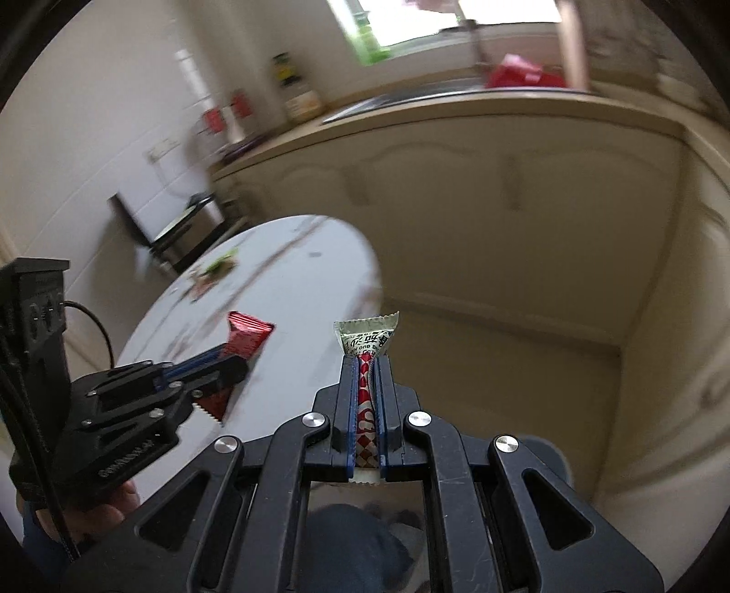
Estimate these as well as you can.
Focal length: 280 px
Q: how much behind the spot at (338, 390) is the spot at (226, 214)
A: 1028 mm
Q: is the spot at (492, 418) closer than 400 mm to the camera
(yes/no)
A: No
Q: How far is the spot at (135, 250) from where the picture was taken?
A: 1044 mm
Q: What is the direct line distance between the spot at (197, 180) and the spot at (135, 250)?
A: 489 mm
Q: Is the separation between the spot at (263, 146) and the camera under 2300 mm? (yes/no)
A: Yes
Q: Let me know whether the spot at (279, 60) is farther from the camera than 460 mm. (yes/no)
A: Yes
